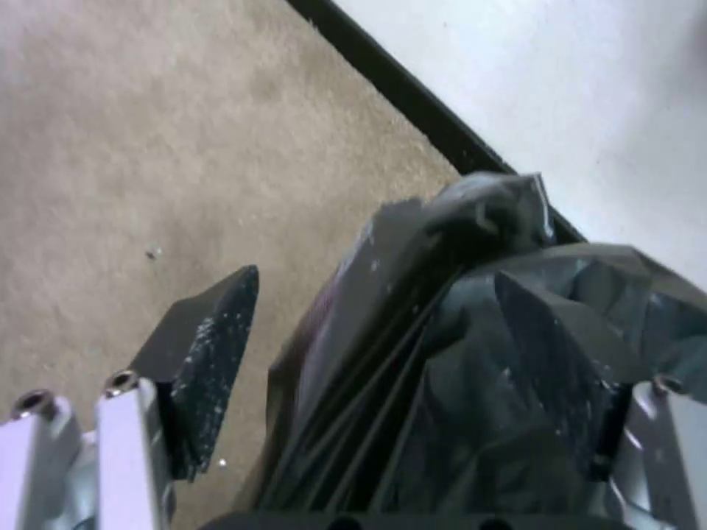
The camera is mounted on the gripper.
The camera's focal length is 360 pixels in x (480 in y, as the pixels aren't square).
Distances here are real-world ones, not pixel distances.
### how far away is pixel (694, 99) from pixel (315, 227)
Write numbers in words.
Forty-two centimetres.

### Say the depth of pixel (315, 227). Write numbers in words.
Forty-nine centimetres.

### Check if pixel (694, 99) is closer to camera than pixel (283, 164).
Yes.

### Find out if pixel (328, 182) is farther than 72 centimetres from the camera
No.

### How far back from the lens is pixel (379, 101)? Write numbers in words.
Fifty-nine centimetres.

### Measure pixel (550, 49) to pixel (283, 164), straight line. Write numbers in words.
Thirty-six centimetres.

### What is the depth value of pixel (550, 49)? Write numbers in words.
Forty-one centimetres.

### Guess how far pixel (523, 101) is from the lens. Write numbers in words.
Forty-six centimetres.

